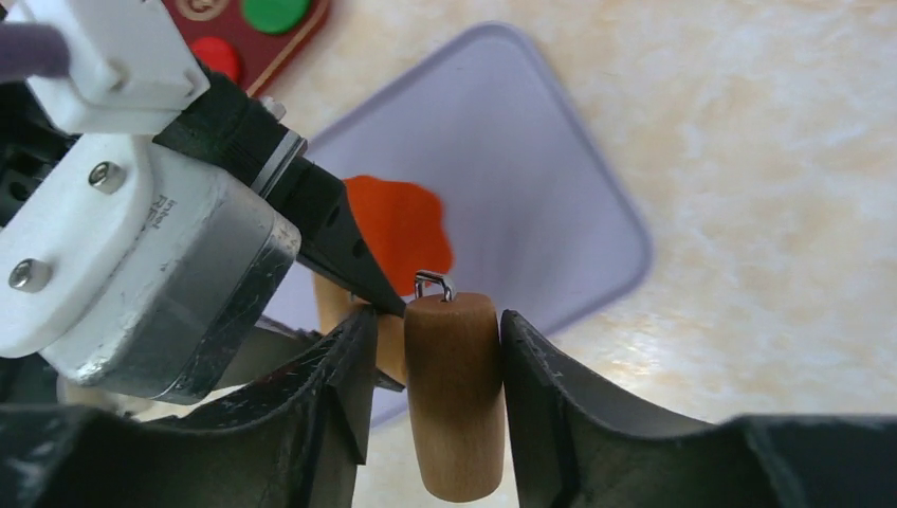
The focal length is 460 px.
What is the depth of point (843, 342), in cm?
28.3
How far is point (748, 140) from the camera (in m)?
0.297
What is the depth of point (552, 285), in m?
0.324
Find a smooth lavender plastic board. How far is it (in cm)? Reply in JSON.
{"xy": [472, 131], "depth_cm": 34.0}
